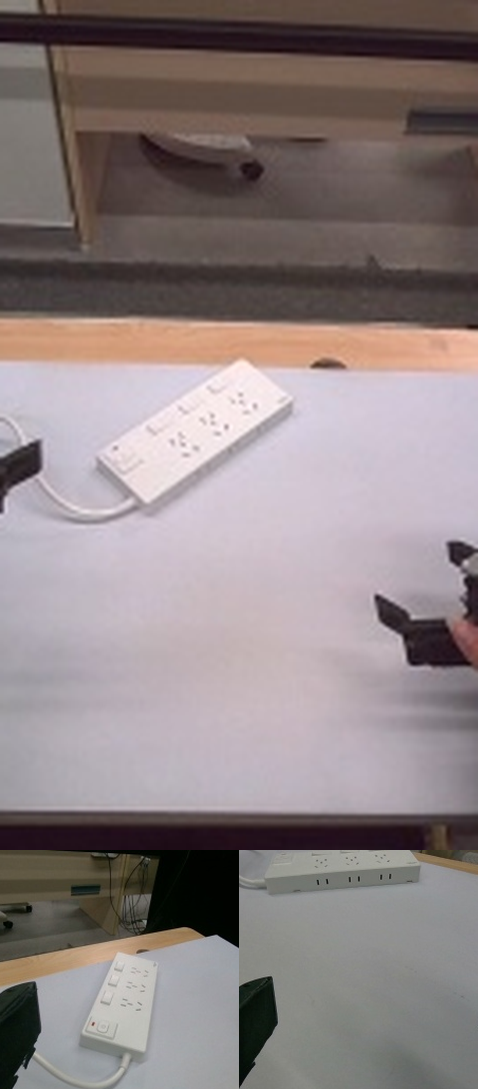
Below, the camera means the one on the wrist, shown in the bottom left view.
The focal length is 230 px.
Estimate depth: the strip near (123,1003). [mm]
345 millimeters.
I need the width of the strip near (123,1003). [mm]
85 millimeters.
